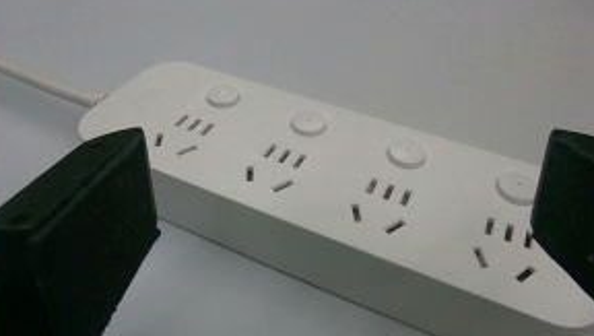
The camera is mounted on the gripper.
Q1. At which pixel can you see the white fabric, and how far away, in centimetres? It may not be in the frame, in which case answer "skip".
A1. skip

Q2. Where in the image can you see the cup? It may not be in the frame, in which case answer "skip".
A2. skip

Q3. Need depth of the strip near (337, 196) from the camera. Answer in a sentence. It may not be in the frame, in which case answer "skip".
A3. The distance from the camera to the strip near (337, 196) is 16.0 cm.

